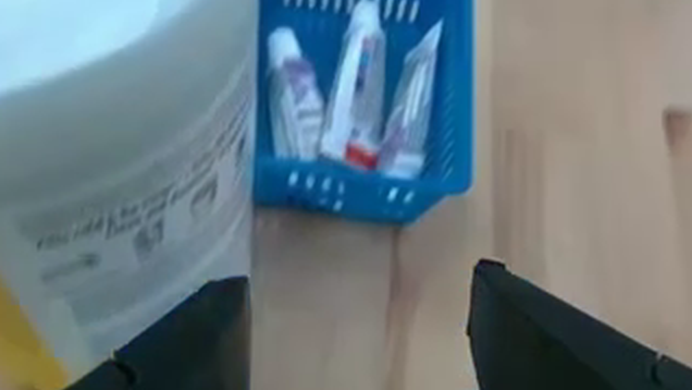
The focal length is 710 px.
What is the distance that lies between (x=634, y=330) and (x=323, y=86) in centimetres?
18.4

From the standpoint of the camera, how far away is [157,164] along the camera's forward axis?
0.428ft

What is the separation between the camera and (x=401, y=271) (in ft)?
1.06

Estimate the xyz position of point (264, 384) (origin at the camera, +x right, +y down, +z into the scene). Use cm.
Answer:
(-3.4, 7.8, 29.1)

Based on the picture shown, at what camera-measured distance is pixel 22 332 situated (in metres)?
0.17

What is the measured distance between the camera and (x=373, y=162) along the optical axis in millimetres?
336

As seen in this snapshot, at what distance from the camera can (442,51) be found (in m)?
0.35

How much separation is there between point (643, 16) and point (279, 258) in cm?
26.9

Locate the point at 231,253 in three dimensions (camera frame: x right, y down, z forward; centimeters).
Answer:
(-3.3, 1.7, 19.9)

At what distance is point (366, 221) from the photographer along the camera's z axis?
334 millimetres

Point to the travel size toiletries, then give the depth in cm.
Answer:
(349,94), 34.7 cm

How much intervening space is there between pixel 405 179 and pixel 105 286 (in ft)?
0.50

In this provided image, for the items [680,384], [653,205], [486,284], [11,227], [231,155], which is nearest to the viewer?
[680,384]

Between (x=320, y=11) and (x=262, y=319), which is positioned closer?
(x=262, y=319)

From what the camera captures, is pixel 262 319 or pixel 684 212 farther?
pixel 684 212

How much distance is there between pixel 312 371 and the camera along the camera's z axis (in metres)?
0.30

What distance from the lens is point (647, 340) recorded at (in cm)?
32.3

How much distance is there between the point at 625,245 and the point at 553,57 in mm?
116
